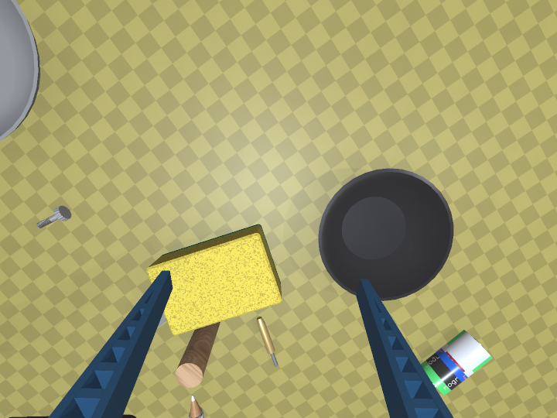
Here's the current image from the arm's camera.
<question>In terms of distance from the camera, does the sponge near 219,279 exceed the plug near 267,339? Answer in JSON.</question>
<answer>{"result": false}</answer>
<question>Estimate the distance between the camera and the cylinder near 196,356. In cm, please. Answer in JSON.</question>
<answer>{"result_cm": 24.2}</answer>
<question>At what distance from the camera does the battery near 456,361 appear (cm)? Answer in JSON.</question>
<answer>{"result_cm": 29.9}</answer>
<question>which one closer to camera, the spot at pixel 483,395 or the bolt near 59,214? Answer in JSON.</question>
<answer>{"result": "bolt near 59,214"}</answer>
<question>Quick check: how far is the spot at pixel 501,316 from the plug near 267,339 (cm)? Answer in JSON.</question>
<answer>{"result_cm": 25.3}</answer>
